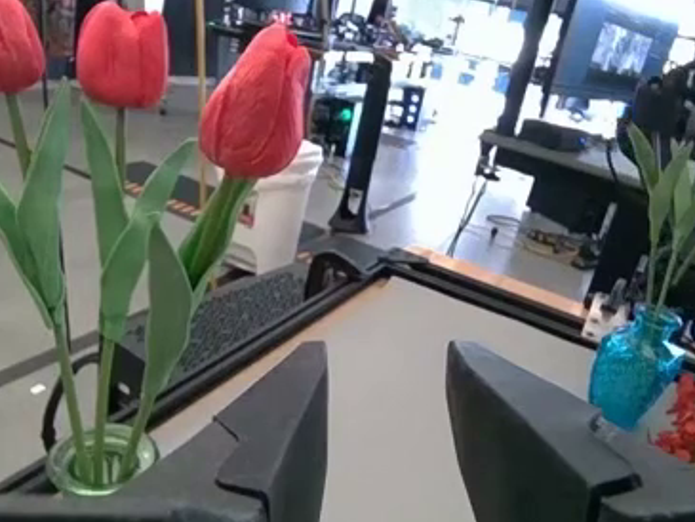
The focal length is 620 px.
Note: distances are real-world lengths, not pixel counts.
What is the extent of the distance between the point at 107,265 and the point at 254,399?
0.227 metres

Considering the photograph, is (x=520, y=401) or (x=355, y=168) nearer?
(x=520, y=401)

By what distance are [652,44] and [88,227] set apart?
8.558 feet

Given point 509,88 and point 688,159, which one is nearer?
point 688,159

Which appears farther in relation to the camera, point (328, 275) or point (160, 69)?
point (328, 275)

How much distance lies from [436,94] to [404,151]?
55.1cm

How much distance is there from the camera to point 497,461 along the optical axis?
82 millimetres

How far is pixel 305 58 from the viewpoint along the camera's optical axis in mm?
189

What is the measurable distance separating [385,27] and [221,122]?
4.928 m

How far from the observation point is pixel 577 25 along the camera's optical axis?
123.1cm

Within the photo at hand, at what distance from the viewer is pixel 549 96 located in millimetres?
1299

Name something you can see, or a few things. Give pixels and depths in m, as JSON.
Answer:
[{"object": "red tulips", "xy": [119, 58], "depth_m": 0.267}]

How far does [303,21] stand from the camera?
458.8 centimetres

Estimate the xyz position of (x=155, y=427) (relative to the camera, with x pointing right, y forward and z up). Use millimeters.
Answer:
(-160, 505, -139)

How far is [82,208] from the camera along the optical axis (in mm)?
3324

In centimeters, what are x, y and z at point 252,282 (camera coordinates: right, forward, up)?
(-22.4, 144.4, -5.2)

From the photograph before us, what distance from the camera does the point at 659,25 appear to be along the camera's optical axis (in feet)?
4.991

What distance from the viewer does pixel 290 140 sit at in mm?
190
